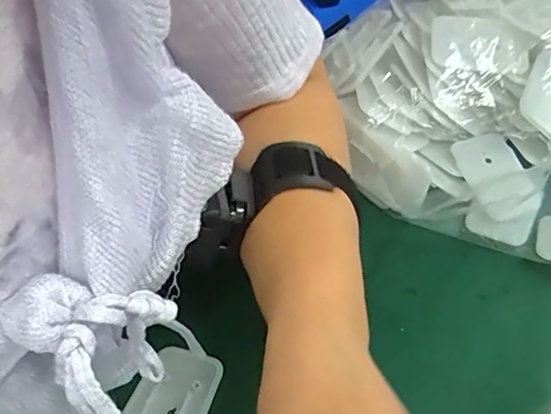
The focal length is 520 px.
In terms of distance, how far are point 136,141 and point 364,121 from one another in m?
0.185

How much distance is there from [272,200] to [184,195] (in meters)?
0.045

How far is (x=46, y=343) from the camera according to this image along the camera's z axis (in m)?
0.186

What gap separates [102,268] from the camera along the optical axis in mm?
194

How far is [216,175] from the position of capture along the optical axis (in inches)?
8.98

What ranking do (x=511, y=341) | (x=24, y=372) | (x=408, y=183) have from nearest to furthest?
(x=24, y=372)
(x=511, y=341)
(x=408, y=183)

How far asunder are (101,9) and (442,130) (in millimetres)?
242

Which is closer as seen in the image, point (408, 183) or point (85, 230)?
point (85, 230)

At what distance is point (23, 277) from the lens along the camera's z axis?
0.646 feet

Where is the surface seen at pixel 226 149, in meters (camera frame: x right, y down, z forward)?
(-0.019, -0.023, 0.224)

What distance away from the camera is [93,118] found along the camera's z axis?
0.184 m

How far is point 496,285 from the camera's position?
1.022 feet

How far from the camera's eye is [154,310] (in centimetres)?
20.1

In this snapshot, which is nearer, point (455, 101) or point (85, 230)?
point (85, 230)

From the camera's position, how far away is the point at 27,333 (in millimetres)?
182

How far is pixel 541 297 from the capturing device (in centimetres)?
30.1

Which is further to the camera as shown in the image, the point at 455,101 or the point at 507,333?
the point at 455,101

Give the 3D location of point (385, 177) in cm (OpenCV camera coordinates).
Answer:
(7.3, -1.8, 33.7)

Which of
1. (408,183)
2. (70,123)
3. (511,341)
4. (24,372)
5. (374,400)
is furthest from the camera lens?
(408,183)

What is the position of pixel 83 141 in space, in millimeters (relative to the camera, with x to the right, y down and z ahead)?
(-61, -20, 183)

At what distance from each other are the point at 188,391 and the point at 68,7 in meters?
0.205

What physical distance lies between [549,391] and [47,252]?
25.3cm

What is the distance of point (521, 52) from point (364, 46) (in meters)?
0.113
